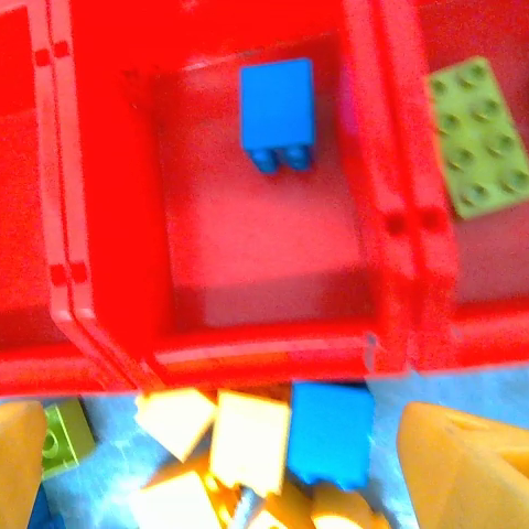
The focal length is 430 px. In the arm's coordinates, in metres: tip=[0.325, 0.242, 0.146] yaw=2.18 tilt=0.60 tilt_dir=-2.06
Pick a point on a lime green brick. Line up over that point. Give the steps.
Lime green brick: pixel (489, 173)
Where the gripper would land: (286, 360)
Gap right in the picture ≈ 0.082 m
Gap up in the picture ≈ 0.078 m
Picture right, in the arm's axes = (cos(yaw), sin(yaw)) = (cos(2.18), sin(2.18)) = (-0.572, 0.820)
Picture up, in the arm's axes = (-sin(yaw), cos(yaw)) = (-0.820, -0.572)
Move = gap right * picture right + gap up * picture up = 0.082 * (-0.572, 0.820) + 0.078 * (-0.820, -0.572) = (-0.111, 0.023) m
Goal = tip + move = (0.325, 0.242) + (-0.111, 0.023) = (0.214, 0.265) m
Length of the move = sqrt((-0.111)^2 + 0.023^2) = 0.113 m
Lined up already (within 0.02 m)? 0.113 >= 0.02, so no
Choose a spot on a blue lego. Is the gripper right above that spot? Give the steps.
Blue lego: pixel (277, 88)
Where the gripper would land: (286, 360)
Gap right in the picture ≈ -0.004 m
Gap up in the picture ≈ 0.119 m
Picture right, in the arm's axes = (cos(yaw), sin(yaw)) = (cos(2.18), sin(2.18)) = (-0.572, 0.820)
Picture up, in the arm's axes = (-sin(yaw), cos(yaw)) = (-0.820, -0.572)
Move = gap right * picture right + gap up * picture up = -0.004 * (-0.572, 0.820) + 0.119 * (-0.820, -0.572) = (-0.095, -0.071) m
Goal = tip + move = (0.325, 0.242) + (-0.095, -0.071) = (0.230, 0.171) m
Length of the move = sqrt((-0.095)^2 + (-0.071)^2) = 0.119 m
Lined up (within 0.02 m)? 0.119 >= 0.02, so no
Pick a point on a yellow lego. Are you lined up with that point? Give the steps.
Yellow lego: pixel (250, 434)
Where the gripper would land: (286, 360)
Gap right in the picture ≈ -0.018 m
Gap up in the picture ≈ -0.034 m
Picture right, in the arm's axes = (cos(yaw), sin(yaw)) = (cos(2.18), sin(2.18)) = (-0.572, 0.820)
Picture up, in the arm's axes = (-sin(yaw), cos(yaw)) = (-0.820, -0.572)
Move = gap right * picture right + gap up * picture up = -0.018 * (-0.572, 0.820) + (-0.034) * (-0.820, -0.572) = (0.038, 0.005) m
Goal = tip + move = (0.325, 0.242) + (0.038, 0.005) = (0.363, 0.247) m
Length of the move = sqrt(0.038^2 + 0.005^2) = 0.038 m
Lined up (within 0.02 m)? 0.038 >= 0.02, so no
